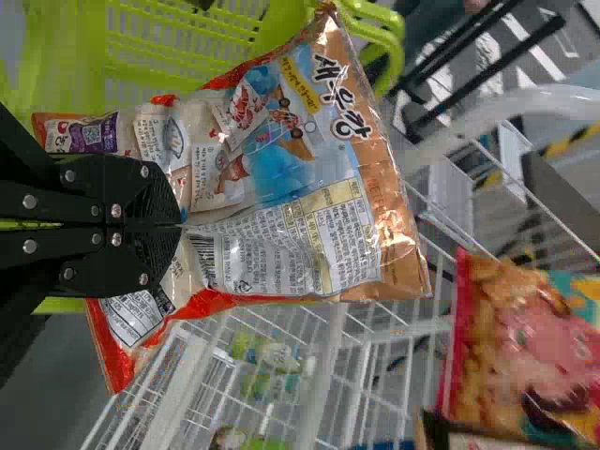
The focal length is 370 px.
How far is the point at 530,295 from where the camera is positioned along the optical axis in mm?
323

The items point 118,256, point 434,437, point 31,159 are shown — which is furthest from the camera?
point 434,437

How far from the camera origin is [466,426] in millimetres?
255

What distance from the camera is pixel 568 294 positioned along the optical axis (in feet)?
1.036

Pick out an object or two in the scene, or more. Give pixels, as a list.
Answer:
- crinkled bag [282,187]

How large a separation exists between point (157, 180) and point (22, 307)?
2.59 inches

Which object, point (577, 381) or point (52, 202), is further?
point (577, 381)

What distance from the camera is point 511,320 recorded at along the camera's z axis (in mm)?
315

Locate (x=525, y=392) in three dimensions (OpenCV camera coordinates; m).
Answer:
(0.171, 0.131, 0.282)

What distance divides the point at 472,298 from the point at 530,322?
49mm

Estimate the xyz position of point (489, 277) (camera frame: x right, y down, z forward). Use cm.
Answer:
(17.3, 5.1, 34.3)

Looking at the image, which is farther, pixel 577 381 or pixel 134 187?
pixel 577 381

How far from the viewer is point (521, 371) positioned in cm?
29.1

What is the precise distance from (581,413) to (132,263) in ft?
1.038

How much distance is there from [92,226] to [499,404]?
309mm

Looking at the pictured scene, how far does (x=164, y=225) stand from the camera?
15.3 cm

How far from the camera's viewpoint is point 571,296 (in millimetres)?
314

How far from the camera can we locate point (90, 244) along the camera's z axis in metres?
0.116
